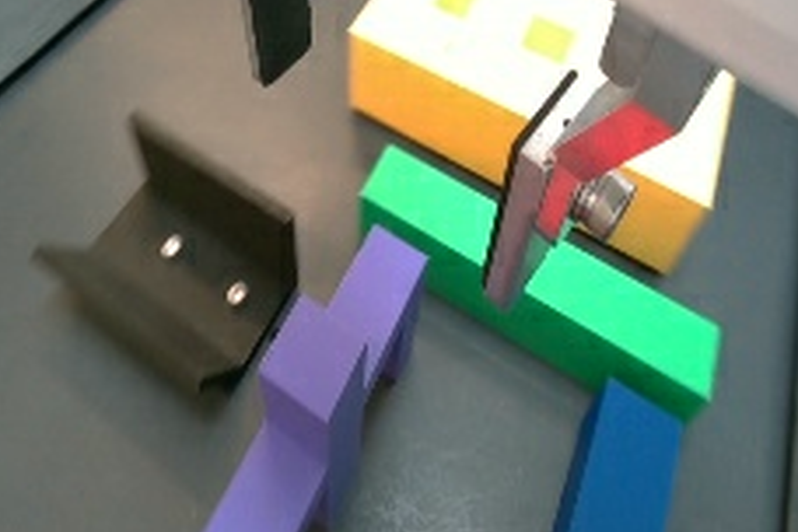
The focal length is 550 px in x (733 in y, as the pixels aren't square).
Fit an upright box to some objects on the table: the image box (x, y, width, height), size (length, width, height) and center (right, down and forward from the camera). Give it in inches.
- black metal bracket: [35, 116, 263, 276], [4.6, 3.4, 1.8], [-5.1, 0.0, 11.9] in

